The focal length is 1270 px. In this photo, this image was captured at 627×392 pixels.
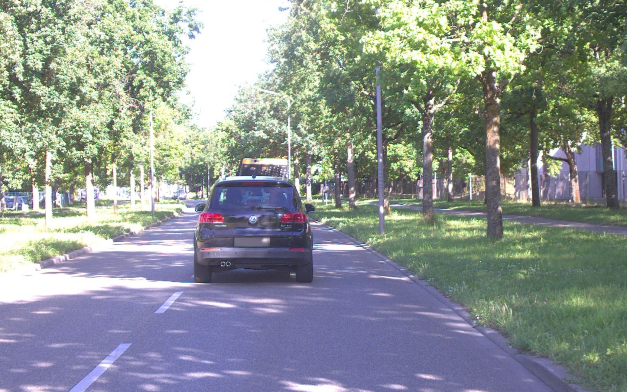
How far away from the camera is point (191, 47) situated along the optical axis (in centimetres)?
5728

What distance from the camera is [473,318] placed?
47.9 feet

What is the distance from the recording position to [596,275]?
708 inches

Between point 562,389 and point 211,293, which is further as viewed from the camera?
point 211,293

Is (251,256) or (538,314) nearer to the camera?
(538,314)

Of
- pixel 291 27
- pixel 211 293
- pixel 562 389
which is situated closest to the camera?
pixel 562 389

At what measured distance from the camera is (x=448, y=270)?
20356 millimetres

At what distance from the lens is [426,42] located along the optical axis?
79.5 feet

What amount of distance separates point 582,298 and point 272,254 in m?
5.30

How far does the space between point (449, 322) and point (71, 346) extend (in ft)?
14.2

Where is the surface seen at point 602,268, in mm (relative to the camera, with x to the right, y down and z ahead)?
(4521, 1127, 19855)

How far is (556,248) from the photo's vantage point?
26089 mm

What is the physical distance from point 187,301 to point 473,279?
14.0ft

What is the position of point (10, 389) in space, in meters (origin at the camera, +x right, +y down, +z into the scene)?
(-2.32, 1.47, 9.76)

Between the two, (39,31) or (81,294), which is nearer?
(81,294)

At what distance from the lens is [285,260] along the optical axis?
60.7 ft

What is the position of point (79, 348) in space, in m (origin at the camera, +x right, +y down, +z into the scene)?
(-2.25, 1.46, 12.26)

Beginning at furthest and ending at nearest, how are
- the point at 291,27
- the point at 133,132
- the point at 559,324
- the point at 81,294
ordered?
the point at 133,132
the point at 291,27
the point at 81,294
the point at 559,324

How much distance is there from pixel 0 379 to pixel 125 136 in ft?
163

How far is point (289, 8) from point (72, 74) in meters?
9.12

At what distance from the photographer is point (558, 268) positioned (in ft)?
66.1

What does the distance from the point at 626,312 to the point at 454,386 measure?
3885mm

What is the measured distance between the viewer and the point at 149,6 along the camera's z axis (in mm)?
57893
